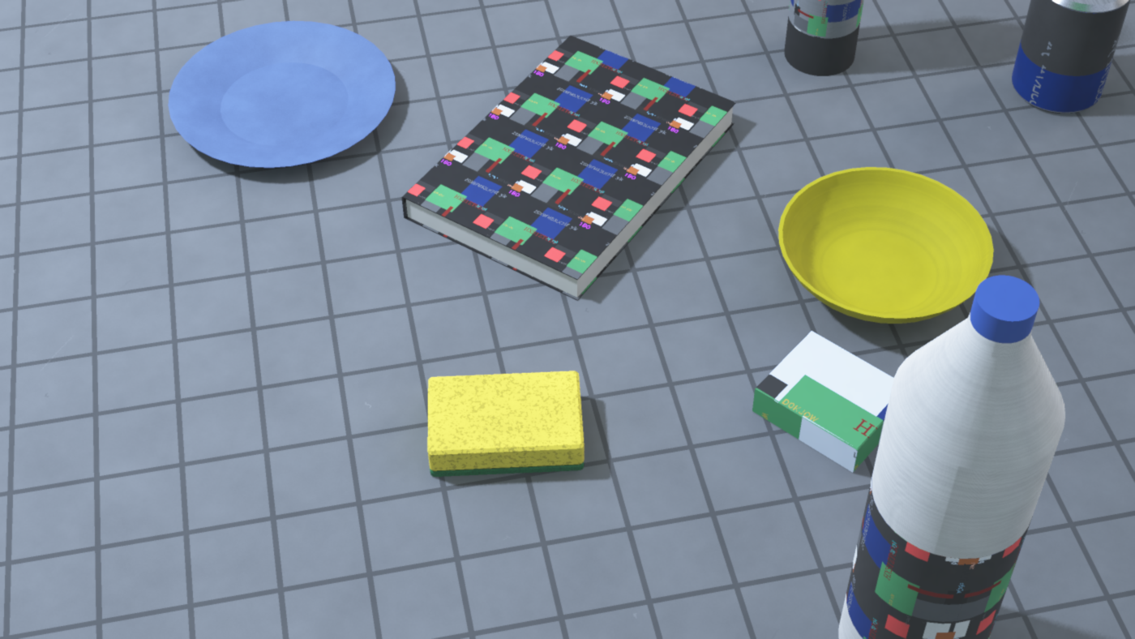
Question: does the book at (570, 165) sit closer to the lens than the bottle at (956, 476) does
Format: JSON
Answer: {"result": false}

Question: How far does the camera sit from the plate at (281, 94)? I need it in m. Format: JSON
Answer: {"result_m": 1.36}

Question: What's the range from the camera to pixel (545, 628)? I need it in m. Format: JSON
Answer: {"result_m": 1.02}

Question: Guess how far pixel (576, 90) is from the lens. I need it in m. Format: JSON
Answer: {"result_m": 1.33}

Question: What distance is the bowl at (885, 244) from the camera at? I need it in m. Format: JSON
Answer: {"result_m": 1.23}

